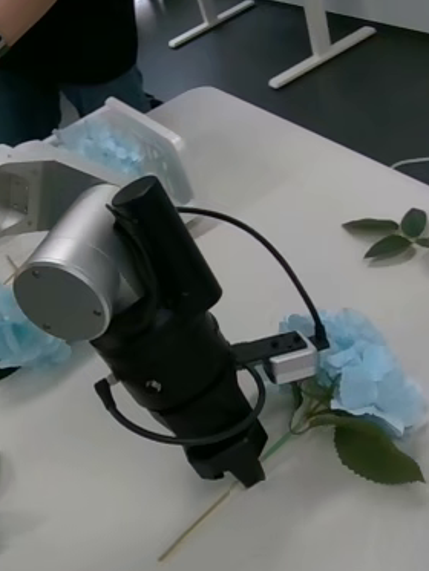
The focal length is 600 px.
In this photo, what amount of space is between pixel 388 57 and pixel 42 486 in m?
2.612

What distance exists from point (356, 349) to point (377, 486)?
118mm

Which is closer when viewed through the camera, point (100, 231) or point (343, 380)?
point (100, 231)

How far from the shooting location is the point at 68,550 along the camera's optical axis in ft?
1.778

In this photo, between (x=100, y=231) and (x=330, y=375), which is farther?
(x=330, y=375)

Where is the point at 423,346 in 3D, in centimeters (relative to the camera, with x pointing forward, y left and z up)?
(59.2, -20.8, -6.1)

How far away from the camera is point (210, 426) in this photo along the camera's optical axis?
45.9 centimetres

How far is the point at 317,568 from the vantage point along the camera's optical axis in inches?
18.15

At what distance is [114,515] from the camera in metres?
0.555

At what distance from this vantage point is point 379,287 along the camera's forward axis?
0.672 meters

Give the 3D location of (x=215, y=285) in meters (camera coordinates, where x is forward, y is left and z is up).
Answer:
(0.428, -0.001, -0.001)

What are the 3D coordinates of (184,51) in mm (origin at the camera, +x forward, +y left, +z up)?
(3568, 170, 1338)

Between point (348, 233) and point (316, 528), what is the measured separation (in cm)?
38.9

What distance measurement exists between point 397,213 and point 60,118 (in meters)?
0.883

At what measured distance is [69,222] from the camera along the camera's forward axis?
1.307 ft

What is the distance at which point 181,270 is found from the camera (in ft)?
1.345

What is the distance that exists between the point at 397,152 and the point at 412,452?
1.855m

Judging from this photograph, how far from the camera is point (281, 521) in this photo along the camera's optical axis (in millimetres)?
500

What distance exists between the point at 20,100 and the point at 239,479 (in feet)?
3.397

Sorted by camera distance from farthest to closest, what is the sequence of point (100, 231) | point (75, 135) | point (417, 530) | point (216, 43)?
1. point (216, 43)
2. point (75, 135)
3. point (417, 530)
4. point (100, 231)

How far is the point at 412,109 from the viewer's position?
2365mm

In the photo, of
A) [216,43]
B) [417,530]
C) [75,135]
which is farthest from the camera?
[216,43]
